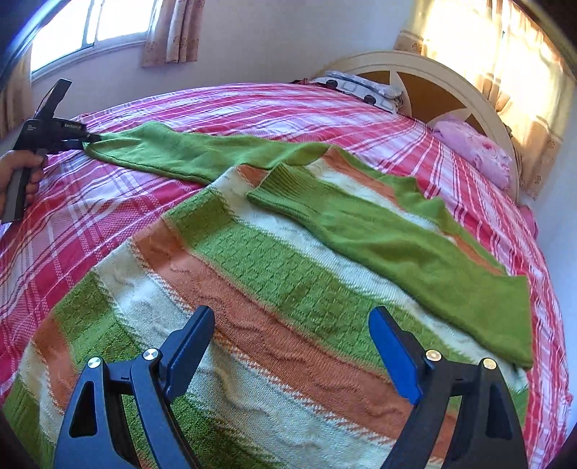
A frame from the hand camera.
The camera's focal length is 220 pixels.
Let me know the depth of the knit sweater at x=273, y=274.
155 mm.
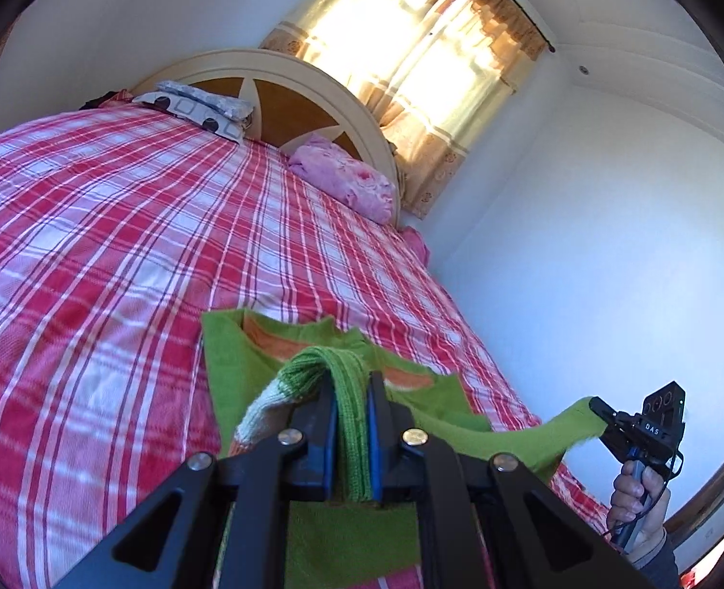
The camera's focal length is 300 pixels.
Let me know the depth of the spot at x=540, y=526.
46 mm.
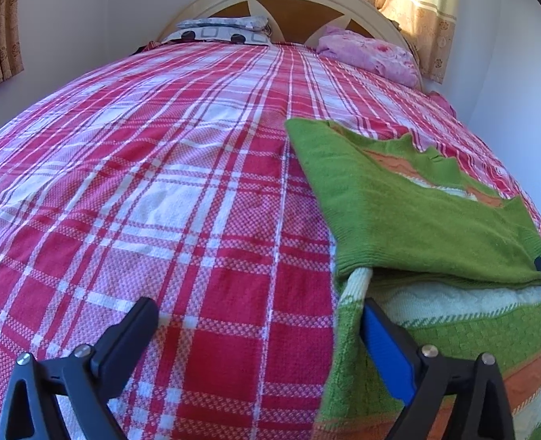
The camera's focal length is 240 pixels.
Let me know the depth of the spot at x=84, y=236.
124 mm.
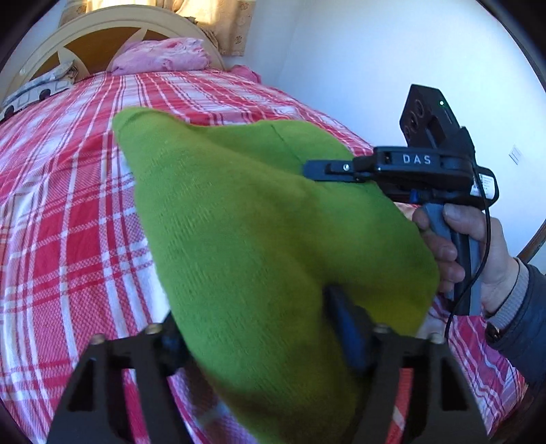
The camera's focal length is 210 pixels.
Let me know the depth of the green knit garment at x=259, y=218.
111 mm.
